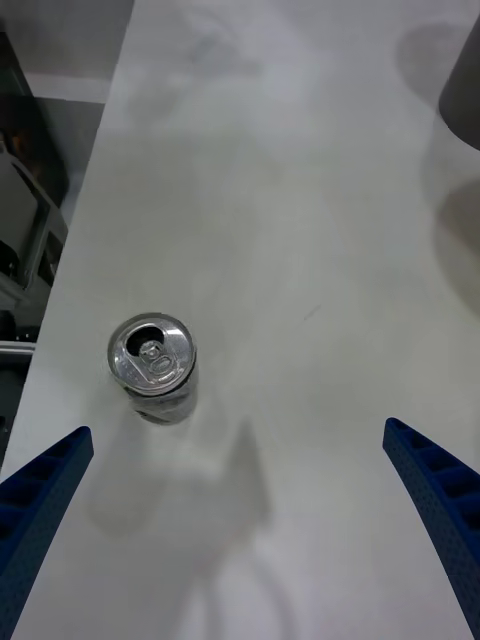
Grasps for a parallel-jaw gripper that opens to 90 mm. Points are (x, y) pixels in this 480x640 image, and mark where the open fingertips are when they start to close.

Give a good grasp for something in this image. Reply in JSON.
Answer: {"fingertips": [[100, 386], [208, 350]]}

